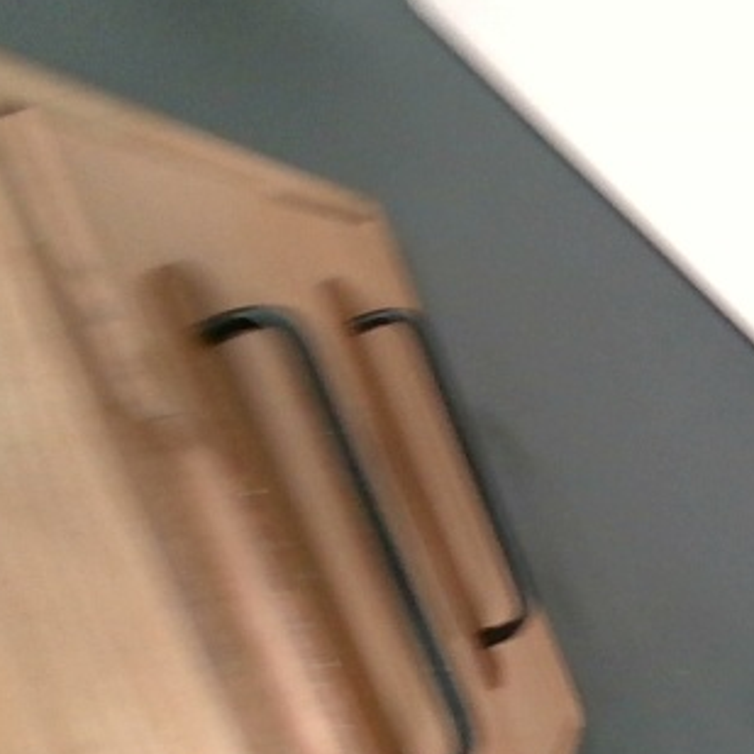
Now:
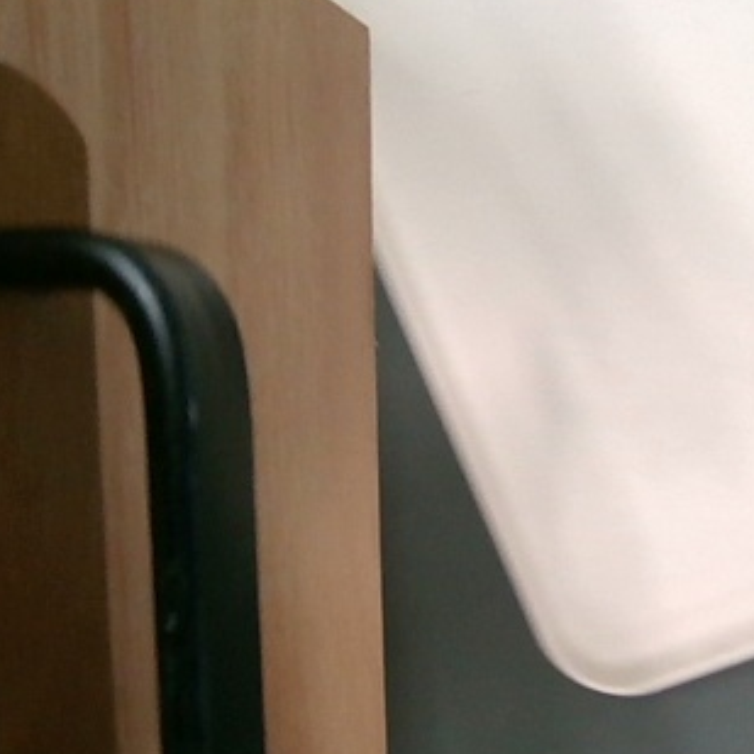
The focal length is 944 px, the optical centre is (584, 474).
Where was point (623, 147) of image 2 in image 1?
out of view
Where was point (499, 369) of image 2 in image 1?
[720, 234]
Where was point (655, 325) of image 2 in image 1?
out of view
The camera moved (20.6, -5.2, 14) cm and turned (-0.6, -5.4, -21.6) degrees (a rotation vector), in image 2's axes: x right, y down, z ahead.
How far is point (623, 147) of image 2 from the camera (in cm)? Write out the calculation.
Same point in image 1: out of view, so can't triangulate
Depth by eye ≈ 35.7 cm
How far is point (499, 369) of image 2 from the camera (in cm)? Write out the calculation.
Same point in image 1: (720, 234)
Lens distortion: small
Without the rotation = (720, 234) rotated by (0.6, 5.4, 21.6) degrees = (894, 304)
Shift in x = 894 - 499 = 395 px
Pixels from centre = 894 - 584 = 310 px
Depth = (focal length * move right - pixels from centre * move ahead) / shift = (944 * 20.6 - 310 * 14) / 395 = (19446.4 - 4340) / 395 = 15106.4 / 395 = 38.2 cm
